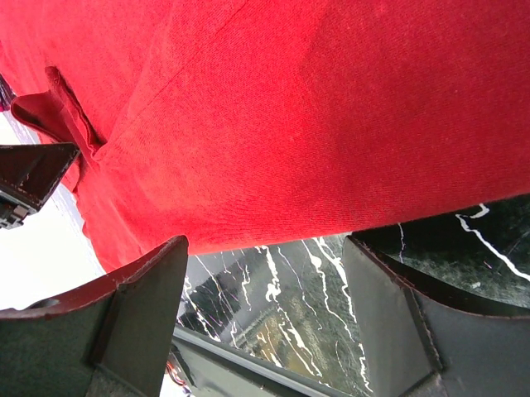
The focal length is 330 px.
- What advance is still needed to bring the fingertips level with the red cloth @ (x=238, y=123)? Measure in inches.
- 2.2in.
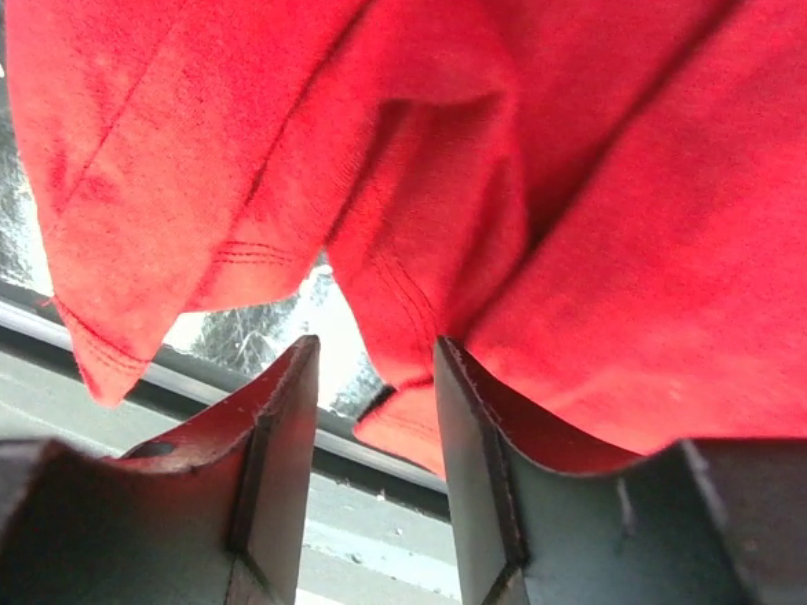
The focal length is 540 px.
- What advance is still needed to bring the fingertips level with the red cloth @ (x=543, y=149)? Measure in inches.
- 0.8in.
